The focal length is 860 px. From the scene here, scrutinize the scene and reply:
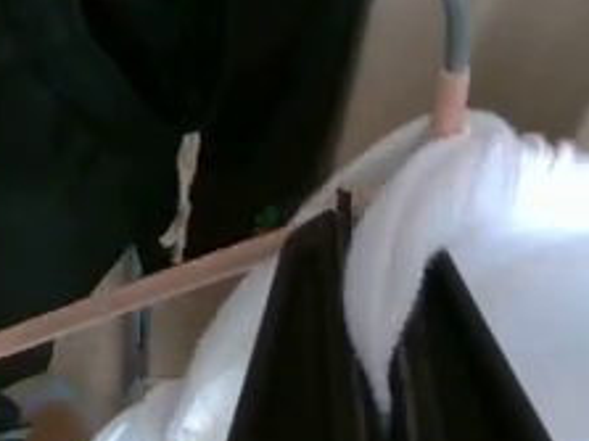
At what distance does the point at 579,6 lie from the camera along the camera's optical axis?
690 mm

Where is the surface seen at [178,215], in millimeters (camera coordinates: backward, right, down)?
(-643, -85, -2)

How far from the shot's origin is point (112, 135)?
506 mm

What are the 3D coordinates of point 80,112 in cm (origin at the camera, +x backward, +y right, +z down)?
(-48.5, -11.8, -5.9)

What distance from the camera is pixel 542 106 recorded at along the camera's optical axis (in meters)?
0.755

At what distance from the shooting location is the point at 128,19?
1.833ft

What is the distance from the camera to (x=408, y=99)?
2.645 ft

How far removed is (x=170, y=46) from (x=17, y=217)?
14.5 centimetres

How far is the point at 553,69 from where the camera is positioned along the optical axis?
73.5cm

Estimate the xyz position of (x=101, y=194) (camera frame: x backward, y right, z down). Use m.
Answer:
(-0.559, -0.123, -0.016)

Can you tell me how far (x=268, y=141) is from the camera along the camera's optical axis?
0.745 m

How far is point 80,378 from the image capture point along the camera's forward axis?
4.212 ft

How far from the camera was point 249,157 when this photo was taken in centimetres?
73.8

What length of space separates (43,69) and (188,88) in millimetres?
102
